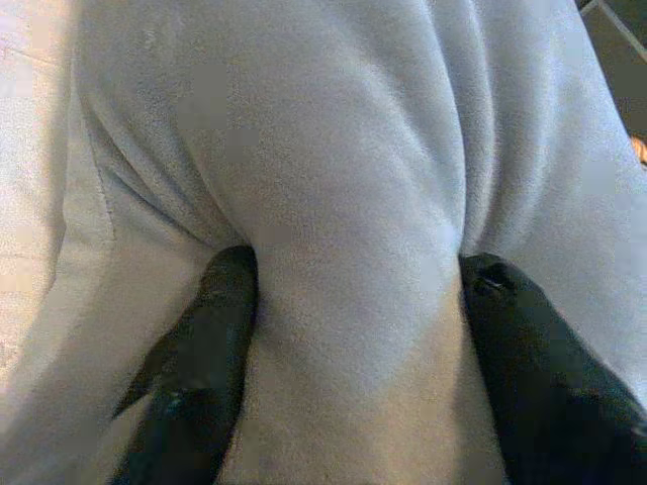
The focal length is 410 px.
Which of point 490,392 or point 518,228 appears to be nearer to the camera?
point 490,392

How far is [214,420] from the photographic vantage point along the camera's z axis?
0.196ft

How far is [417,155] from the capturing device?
7.8cm

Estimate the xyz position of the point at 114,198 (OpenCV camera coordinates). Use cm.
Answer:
(-5.6, -1.3, 10.9)

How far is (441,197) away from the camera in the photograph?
81 mm

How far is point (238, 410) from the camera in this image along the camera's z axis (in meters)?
0.07

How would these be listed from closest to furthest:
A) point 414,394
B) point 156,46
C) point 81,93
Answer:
point 414,394
point 156,46
point 81,93

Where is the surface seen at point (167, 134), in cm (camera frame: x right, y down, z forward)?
(-3.6, -2.5, 9.3)

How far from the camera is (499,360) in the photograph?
69 millimetres

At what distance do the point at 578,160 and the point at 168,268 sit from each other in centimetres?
10.6

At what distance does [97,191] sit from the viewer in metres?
0.11

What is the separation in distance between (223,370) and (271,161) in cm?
3.8

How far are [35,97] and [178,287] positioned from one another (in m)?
0.11

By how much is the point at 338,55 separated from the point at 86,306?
3.27 inches

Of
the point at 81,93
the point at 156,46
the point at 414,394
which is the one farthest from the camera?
the point at 81,93

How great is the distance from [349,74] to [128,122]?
56mm

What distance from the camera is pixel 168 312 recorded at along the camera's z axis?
94 mm

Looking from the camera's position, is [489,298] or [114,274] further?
[114,274]

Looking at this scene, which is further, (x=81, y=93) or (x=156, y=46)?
(x=81, y=93)

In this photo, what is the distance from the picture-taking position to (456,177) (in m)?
0.08

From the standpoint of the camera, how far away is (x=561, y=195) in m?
0.10

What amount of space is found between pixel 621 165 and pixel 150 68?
117 mm

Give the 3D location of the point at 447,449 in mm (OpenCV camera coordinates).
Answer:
(19, 32, 65)
